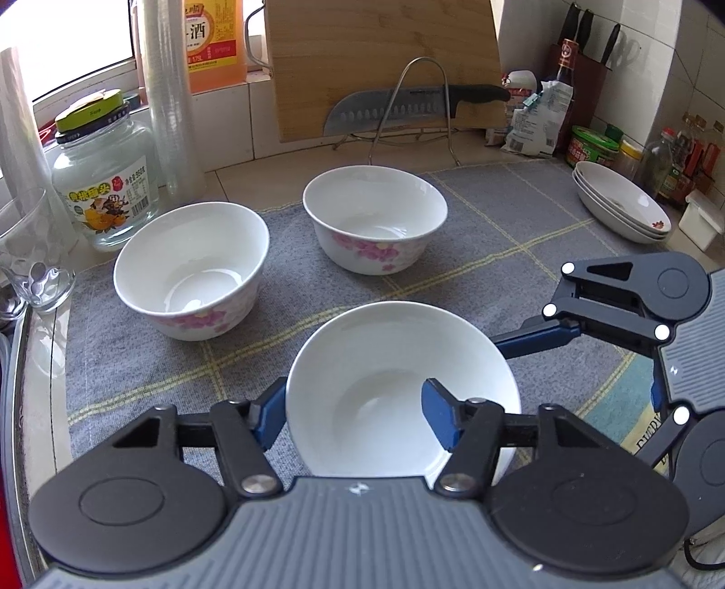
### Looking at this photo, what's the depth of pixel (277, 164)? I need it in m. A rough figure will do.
Around 0.39 meters

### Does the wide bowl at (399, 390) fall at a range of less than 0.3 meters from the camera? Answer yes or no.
Yes

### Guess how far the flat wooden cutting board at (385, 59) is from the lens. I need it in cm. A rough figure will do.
Around 32 centimeters

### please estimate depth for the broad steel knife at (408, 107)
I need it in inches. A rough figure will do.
Around 14 inches

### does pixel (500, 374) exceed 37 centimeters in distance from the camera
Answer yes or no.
No

